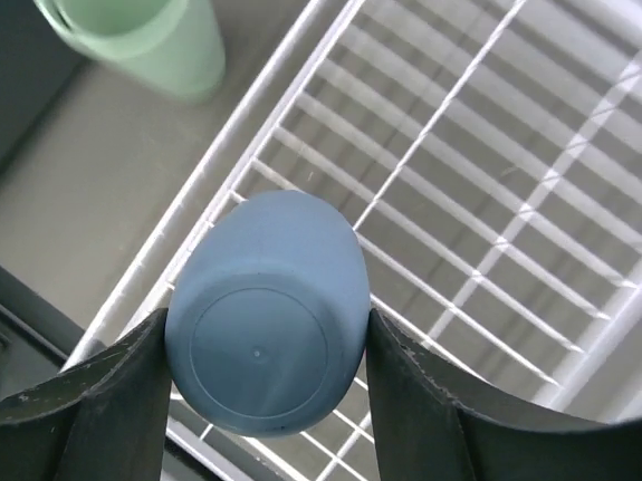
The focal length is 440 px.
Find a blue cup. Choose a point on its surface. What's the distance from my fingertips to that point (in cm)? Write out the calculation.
Where the fingertips would meet: at (273, 319), depth ≈ 14.9 cm
Blue cup: at (268, 313), depth ≈ 11.2 cm
Ahead = object depth - fingertip depth = 11.2 - 14.9 = -3.7 cm
Right of the fingertips ≈ 0.0 cm
Down from the fingertips ≈ -0.7 cm
Total distance = √(ahead² + right² + down²) = √((-3.7)² + 0.0² + (-0.7)²) = 3.8 cm
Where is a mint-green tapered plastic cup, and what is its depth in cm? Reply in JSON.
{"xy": [156, 34], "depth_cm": 23.5}
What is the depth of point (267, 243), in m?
0.12
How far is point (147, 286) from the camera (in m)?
0.37
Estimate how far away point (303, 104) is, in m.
0.35
